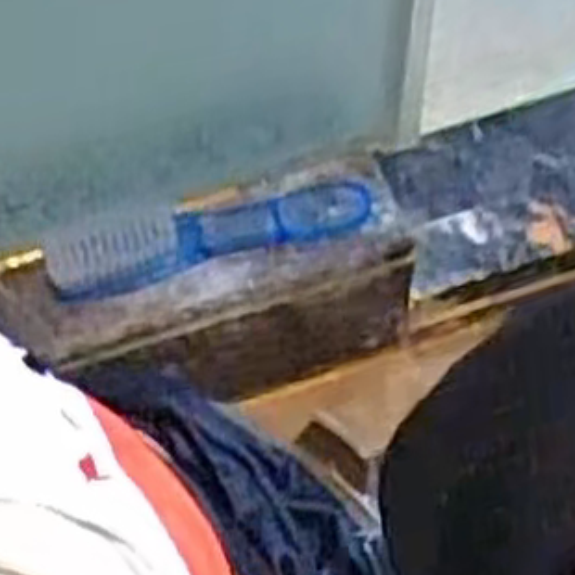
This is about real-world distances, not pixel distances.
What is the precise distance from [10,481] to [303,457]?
0.465 ft

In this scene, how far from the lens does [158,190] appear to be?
814 millimetres

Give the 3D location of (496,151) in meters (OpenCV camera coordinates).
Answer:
(0.136, -0.089, 0.942)

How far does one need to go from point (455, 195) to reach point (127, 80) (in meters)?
0.26

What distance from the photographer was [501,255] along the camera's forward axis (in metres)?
0.87

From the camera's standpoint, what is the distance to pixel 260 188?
0.81 metres

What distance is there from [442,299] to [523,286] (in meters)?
0.06

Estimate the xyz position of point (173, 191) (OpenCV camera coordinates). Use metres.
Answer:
(-0.068, -0.057, 0.825)

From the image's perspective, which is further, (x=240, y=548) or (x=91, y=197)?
(x=91, y=197)

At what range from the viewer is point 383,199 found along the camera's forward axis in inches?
31.97

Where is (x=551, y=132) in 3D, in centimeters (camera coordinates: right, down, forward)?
(17.3, -10.1, 94.9)

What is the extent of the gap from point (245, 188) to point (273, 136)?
65 millimetres

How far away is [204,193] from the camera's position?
808 mm

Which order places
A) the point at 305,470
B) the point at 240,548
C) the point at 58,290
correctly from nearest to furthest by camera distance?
the point at 240,548 < the point at 305,470 < the point at 58,290

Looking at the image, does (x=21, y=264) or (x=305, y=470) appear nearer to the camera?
(x=305, y=470)

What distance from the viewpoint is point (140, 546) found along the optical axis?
1.755 feet

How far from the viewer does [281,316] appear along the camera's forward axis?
2.665ft

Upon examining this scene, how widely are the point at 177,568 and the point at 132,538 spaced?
2.1 centimetres

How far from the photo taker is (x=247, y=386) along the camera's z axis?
0.86m

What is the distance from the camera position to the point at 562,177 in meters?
0.92

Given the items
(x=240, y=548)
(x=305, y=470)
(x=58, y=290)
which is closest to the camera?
(x=240, y=548)

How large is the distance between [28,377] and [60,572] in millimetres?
96

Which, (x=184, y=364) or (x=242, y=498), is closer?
(x=242, y=498)
